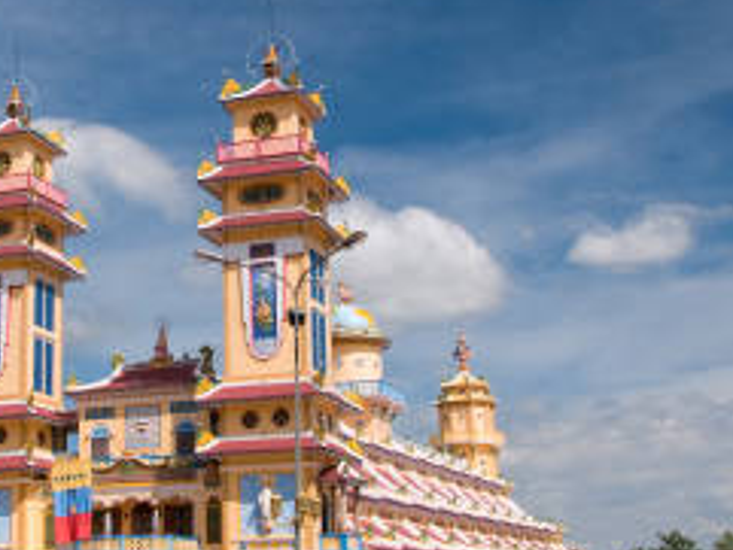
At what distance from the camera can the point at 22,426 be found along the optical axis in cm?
6058

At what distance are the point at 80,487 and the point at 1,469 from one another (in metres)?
3.79

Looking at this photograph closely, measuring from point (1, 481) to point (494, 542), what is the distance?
104 ft

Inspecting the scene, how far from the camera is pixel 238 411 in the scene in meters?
56.6

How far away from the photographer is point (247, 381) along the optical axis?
56783mm

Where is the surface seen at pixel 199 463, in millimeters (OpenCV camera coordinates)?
(-7065, 7947, 58362)

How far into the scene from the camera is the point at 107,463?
59.7 m

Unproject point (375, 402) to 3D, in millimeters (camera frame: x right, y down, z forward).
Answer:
(415, 7275, 80034)

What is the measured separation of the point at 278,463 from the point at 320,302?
305 inches

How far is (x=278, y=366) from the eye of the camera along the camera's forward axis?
56.8 meters

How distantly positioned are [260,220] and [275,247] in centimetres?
131

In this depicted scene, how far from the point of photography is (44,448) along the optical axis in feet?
202

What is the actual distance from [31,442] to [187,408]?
23.7ft

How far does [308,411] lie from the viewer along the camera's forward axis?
5604cm

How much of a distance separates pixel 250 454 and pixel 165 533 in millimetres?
5804

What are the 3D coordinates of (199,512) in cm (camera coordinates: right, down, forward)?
(-700, 990, 5789)

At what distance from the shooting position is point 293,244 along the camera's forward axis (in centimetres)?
5778

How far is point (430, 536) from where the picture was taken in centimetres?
6726
